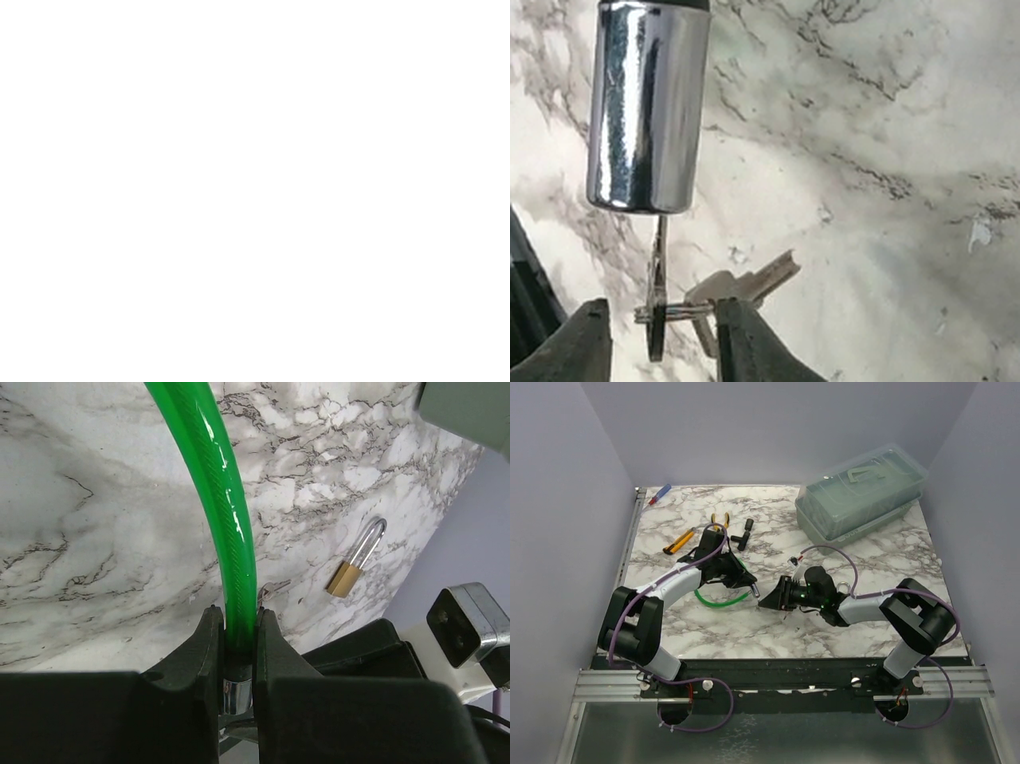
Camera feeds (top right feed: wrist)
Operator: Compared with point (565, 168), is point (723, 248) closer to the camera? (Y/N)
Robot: Y
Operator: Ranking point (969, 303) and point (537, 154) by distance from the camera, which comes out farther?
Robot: Of point (969, 303) and point (537, 154), the more distant from the viewpoint is point (537, 154).
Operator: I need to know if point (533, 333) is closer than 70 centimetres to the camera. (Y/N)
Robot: Y
